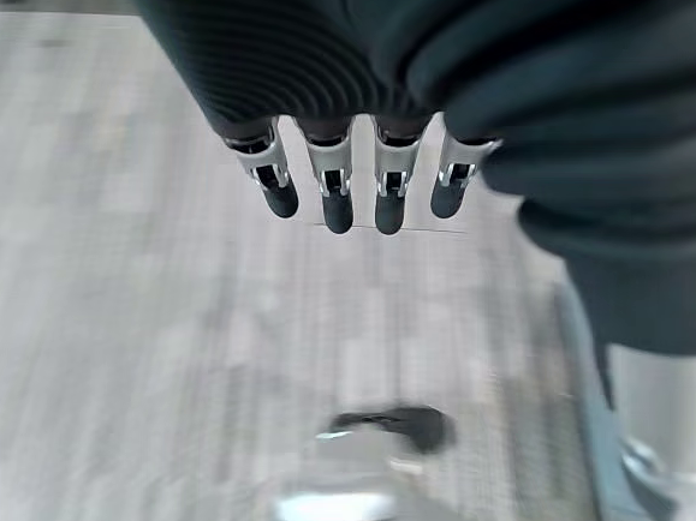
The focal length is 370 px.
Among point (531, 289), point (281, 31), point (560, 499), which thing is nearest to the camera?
point (281, 31)

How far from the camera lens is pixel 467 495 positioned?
20.12 inches

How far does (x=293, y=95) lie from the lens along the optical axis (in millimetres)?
91

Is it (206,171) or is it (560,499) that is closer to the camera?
(560,499)

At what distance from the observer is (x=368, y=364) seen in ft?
1.888

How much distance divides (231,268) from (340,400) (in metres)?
0.279

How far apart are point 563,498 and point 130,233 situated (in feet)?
2.581

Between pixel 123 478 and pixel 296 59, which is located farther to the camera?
pixel 123 478

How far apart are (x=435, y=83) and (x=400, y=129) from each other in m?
0.070

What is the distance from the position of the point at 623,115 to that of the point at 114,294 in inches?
27.51

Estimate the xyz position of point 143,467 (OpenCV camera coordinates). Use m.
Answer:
(-0.285, 0.292, 0.532)

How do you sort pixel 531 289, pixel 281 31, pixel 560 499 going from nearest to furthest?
pixel 281 31 → pixel 560 499 → pixel 531 289

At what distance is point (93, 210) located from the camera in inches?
26.32

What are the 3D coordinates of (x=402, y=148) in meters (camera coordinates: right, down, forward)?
(0.023, -0.047, 0.160)

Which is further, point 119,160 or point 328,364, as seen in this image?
point 119,160

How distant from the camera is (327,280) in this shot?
2.044 ft

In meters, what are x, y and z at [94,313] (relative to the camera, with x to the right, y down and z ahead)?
(-0.393, 0.085, 0.609)

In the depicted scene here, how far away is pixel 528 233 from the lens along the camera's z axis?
0.320ft

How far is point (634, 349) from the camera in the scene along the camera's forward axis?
3.29 inches

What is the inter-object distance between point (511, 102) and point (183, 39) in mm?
62

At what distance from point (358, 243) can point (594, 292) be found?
22.06 inches

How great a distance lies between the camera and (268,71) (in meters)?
0.083

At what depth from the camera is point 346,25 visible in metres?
0.068
